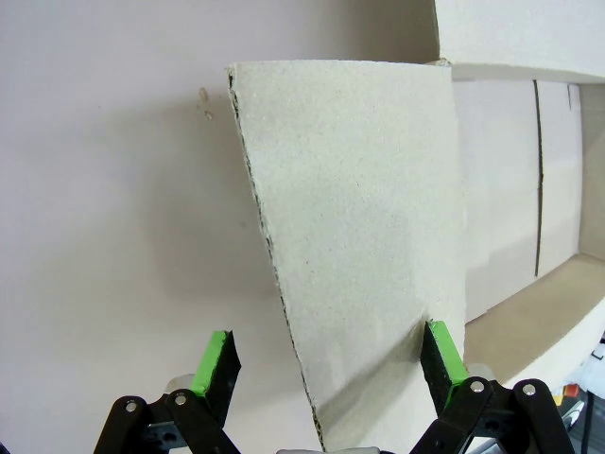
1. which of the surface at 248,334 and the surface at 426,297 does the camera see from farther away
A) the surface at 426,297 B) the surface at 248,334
B
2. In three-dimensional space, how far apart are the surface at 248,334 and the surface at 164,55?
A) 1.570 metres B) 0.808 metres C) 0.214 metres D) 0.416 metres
C
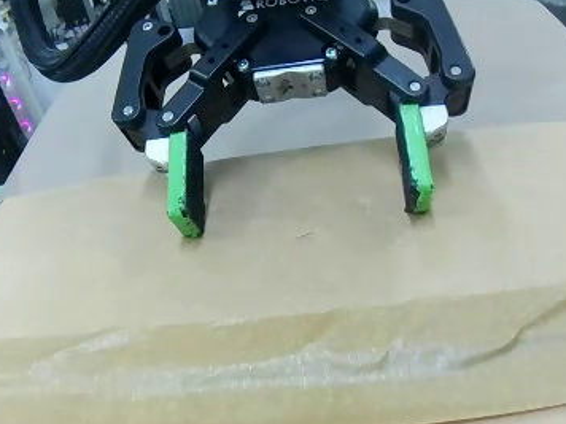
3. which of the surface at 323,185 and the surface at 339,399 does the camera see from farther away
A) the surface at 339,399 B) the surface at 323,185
B
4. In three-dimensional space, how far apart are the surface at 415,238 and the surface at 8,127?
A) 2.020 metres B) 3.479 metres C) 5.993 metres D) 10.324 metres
A
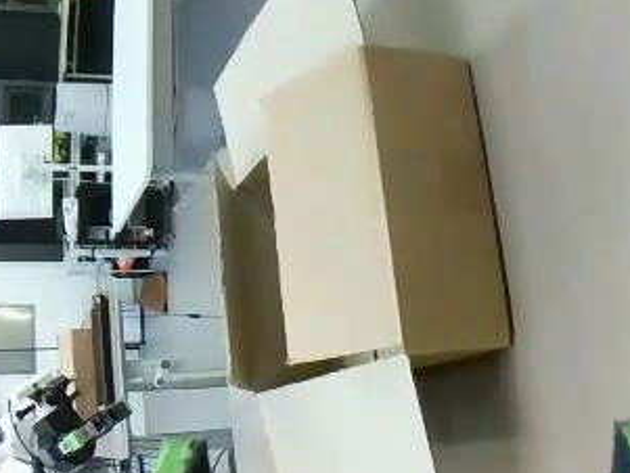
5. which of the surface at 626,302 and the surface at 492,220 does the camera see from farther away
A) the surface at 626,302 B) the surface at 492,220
B
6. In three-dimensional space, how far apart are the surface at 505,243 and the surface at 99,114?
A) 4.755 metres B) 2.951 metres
A
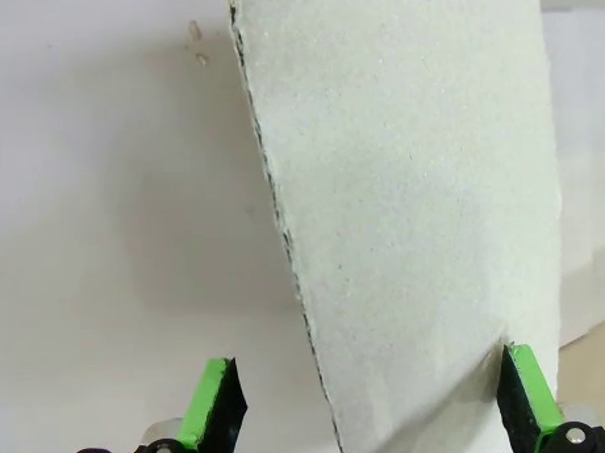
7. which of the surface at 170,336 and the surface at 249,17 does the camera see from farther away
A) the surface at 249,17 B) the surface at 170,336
B
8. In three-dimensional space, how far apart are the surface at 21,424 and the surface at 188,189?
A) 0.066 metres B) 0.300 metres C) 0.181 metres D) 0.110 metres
C
